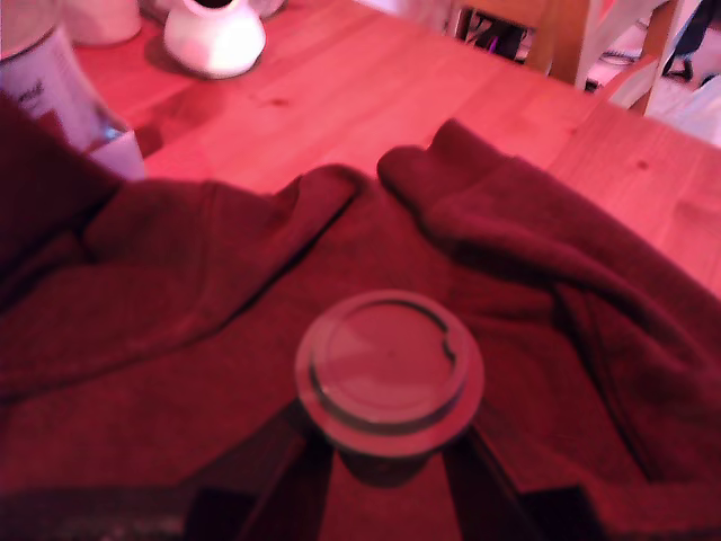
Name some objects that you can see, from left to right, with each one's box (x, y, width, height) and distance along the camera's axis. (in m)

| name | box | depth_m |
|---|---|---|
| white tin can | [0, 0, 121, 152] | 0.242 |
| dark red sweatshirt | [0, 100, 721, 440] | 0.272 |
| small white box | [88, 127, 57, 54] | 0.292 |
| white ceramic jug | [163, 0, 103, 78] | 0.413 |
| wooden chair | [462, 0, 218, 114] | 0.494 |

